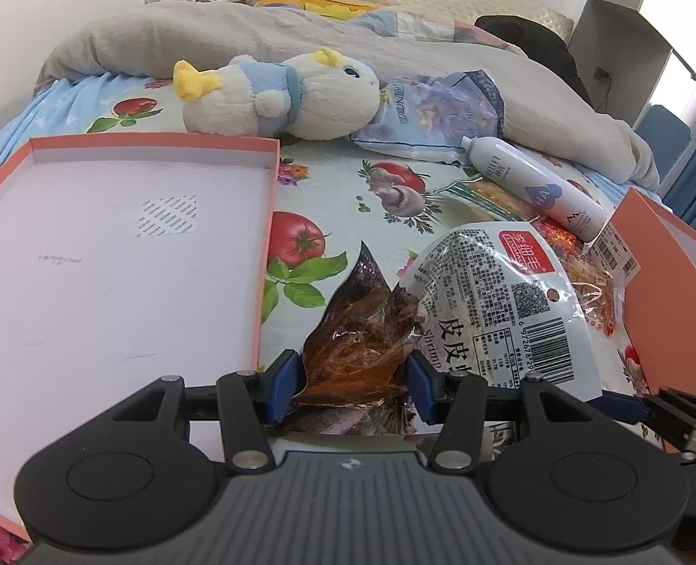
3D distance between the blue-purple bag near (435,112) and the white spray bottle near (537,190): 17.3 cm
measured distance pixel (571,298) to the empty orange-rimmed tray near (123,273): 27.8 cm
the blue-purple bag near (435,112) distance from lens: 42.1 cm
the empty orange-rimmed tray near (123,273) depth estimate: 20.6 cm
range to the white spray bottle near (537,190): 39.2 cm
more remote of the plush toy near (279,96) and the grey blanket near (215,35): the grey blanket
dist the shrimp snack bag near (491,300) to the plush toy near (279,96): 26.6 cm
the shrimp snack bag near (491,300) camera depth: 15.9 cm
